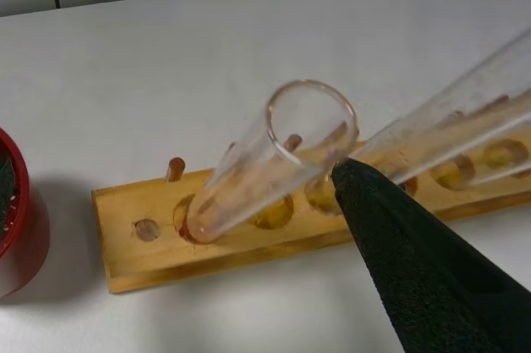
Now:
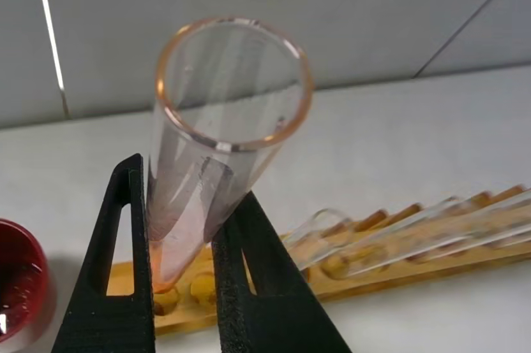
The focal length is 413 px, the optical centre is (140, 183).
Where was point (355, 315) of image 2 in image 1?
hidden
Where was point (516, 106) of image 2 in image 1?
out of view
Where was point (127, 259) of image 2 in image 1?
[142, 179]
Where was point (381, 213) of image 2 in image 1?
[503, 101]
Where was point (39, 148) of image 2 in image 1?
[21, 43]
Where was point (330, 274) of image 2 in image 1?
[444, 183]
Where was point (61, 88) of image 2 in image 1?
out of view
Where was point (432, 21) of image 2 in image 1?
out of view
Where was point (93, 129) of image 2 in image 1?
[91, 18]
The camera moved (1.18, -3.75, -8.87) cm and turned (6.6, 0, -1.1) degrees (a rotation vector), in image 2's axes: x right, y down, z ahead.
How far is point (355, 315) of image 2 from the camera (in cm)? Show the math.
Same point in image 1: hidden, so can't triangulate
Depth: about 34.9 cm
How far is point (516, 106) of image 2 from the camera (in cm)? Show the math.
Same point in image 1: out of view, so can't triangulate
Depth: about 46.3 cm
